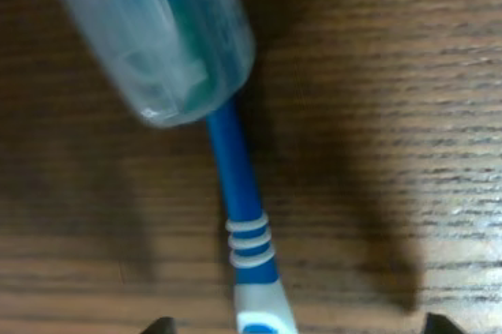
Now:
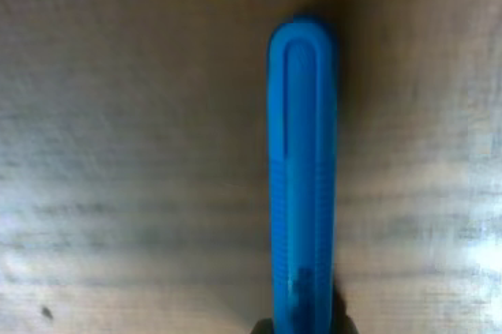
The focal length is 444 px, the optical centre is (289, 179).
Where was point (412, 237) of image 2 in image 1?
out of view
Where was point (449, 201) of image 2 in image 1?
out of view
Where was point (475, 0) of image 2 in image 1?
out of view
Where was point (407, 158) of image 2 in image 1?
out of view
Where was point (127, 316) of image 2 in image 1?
out of view
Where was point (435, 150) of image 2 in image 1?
out of view
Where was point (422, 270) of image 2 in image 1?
out of view
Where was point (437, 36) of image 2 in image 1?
out of view
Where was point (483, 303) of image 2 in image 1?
out of view
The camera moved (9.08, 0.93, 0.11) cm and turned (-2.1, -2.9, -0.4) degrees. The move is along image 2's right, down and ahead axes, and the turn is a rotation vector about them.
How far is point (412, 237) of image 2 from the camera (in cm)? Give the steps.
Match in image 1: out of view, so can't triangulate
Depth by eye: about 8.5 cm
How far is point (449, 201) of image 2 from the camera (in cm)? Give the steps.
Match in image 1: out of view, so can't triangulate
Depth by eye: about 8.0 cm
